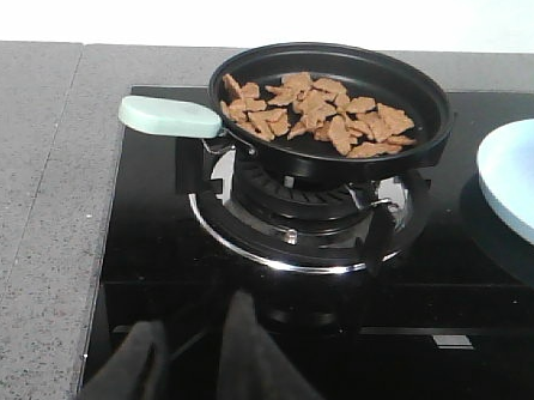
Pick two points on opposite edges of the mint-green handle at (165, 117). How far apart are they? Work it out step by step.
True span: about 6.1 cm
Edges: (119, 112), (222, 124)
Span in pixels = sqrt((222 - 119)^2 + (124 - 112)^2) = 104 px
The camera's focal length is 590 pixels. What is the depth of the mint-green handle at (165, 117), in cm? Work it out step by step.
Distance = focal length * true span / span in pixels = 590 * 6.1 / 104 = 34.6 cm
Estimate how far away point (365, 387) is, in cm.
33.2
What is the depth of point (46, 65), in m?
0.620
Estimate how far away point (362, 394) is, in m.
0.328
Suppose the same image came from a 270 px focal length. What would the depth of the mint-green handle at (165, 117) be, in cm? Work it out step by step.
Distance = focal length * true span / span in pixels = 270 * 6.1 / 104 = 15.8 cm
